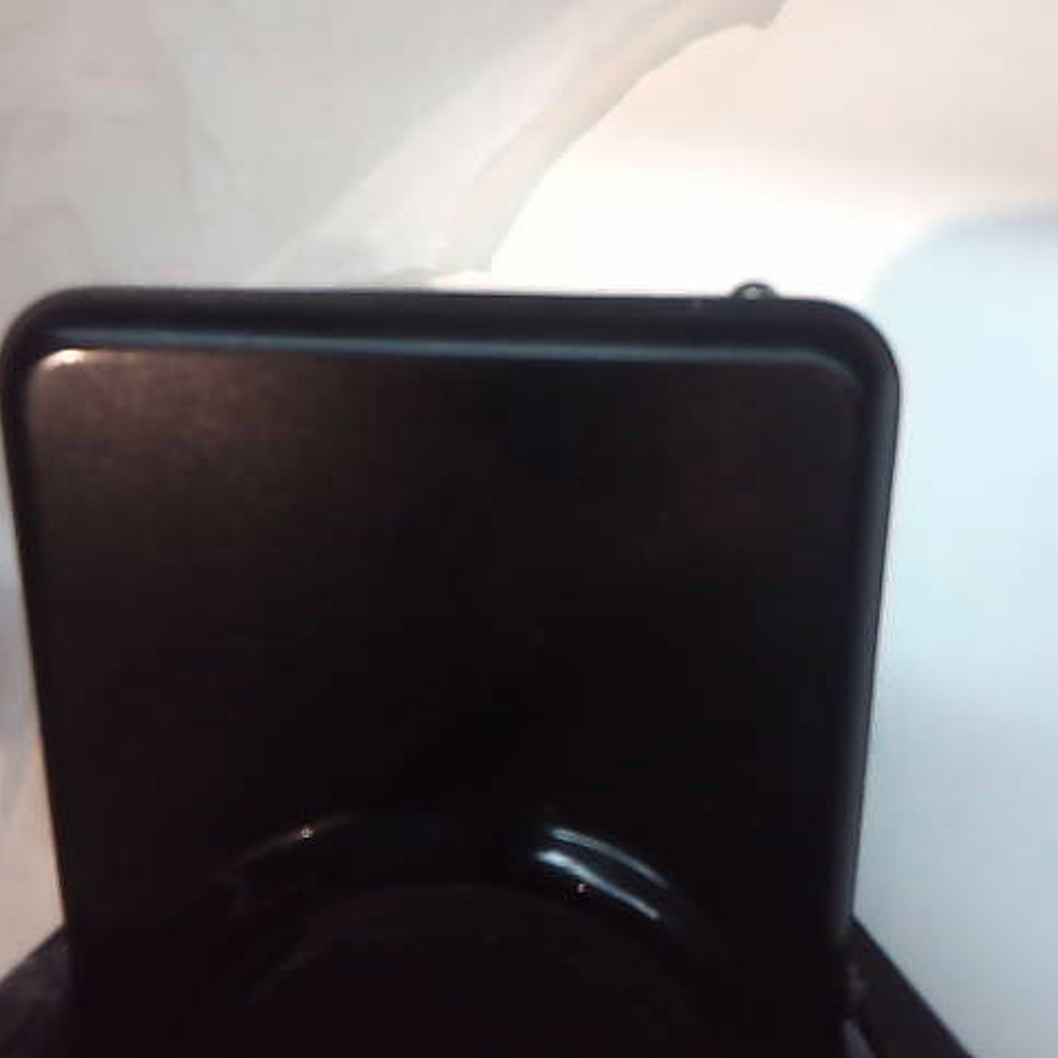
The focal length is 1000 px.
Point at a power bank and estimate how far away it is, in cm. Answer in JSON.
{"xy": [446, 640], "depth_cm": 7.7}
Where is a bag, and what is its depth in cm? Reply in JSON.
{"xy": [173, 155], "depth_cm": 21.3}
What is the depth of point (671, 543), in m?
0.07
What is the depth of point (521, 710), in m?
0.08
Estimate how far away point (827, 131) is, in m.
0.16
